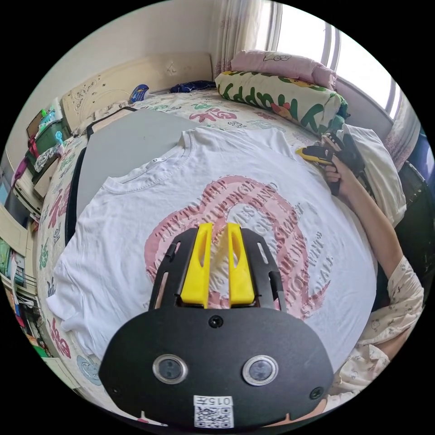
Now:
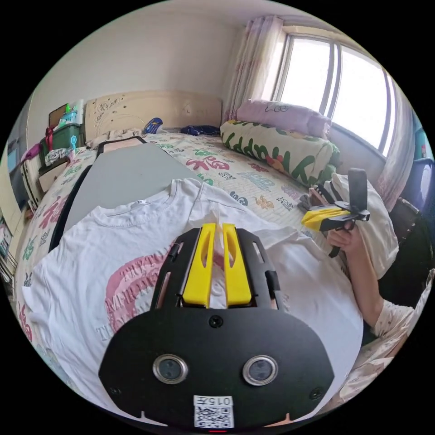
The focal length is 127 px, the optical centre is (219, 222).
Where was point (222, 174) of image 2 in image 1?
[231, 123]
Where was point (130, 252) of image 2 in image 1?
[161, 210]
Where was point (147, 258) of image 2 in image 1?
[182, 212]
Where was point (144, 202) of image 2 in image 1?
[160, 159]
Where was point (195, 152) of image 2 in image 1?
[194, 107]
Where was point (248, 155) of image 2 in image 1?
[251, 104]
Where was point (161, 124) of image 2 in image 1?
[147, 89]
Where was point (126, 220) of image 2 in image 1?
[145, 181]
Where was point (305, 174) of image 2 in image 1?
[314, 122]
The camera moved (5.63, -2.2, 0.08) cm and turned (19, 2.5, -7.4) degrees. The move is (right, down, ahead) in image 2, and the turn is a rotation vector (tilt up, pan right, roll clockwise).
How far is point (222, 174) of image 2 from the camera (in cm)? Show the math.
Same point in image 1: (231, 123)
Lens distortion: too large to triangulate
Depth ≈ 52.9 cm
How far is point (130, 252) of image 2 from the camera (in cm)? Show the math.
Same point in image 1: (161, 210)
Lens distortion: too large to triangulate
Depth ≈ 20.5 cm
